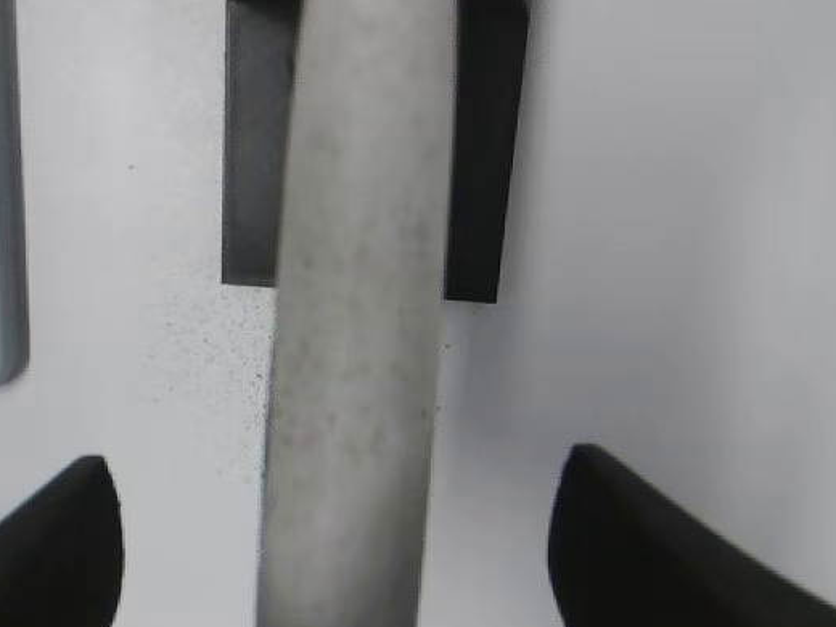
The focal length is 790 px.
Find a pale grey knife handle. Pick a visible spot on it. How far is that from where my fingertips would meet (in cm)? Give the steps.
Where the fingertips would meet: at (339, 517), depth ≈ 12.1 cm
Pale grey knife handle: at (344, 479), depth ≈ 9.1 cm
Ahead = object depth − fingertip depth = 9.1 − 12.1 = -3.0 cm
Right of the fingertips ≈ 0.1 cm
Down from the fingertips ≈ -1.1 cm
Distance = √(ahead² + right² + down²) = √((-3.0)² + 0.1² + (-1.1)²) = 3.2 cm
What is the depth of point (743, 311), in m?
0.227
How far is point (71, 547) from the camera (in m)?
0.100
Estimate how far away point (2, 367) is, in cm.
23.0
